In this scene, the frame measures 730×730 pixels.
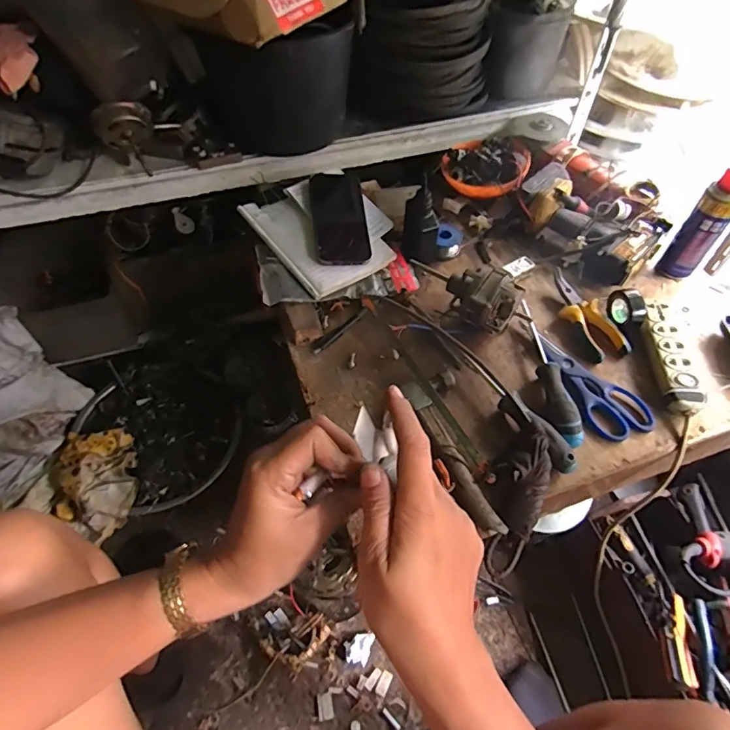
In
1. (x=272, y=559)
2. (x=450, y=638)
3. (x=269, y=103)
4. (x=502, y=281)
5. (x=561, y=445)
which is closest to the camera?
(x=450, y=638)

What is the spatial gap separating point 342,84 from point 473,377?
0.472 meters

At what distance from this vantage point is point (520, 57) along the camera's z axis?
2.704 feet

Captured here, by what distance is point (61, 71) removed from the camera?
690 millimetres

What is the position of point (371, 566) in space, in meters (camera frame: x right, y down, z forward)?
(0.004, 0.113, 0.264)

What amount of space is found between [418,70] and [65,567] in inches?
32.23

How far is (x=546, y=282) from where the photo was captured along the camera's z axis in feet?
2.383

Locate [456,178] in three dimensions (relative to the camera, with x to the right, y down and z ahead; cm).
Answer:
(15.9, -32.6, 82.3)

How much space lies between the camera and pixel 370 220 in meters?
0.727

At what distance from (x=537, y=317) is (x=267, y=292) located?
389 millimetres

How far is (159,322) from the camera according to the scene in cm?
97.5

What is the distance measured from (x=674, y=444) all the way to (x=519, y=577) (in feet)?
1.167

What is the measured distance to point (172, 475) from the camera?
2.585ft

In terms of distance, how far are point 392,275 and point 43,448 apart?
2.248 feet

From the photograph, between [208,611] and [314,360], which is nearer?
[208,611]

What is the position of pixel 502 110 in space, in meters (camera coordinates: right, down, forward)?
(0.248, -0.460, 0.851)

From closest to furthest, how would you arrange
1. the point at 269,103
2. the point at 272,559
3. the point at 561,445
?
the point at 272,559
the point at 561,445
the point at 269,103

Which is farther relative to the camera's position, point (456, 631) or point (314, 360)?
point (314, 360)

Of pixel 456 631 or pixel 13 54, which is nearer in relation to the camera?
pixel 456 631

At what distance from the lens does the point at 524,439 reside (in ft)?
1.756

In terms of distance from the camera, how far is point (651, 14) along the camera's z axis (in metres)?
0.956

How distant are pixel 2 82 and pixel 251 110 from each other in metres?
0.328

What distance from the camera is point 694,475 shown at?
2.436 ft
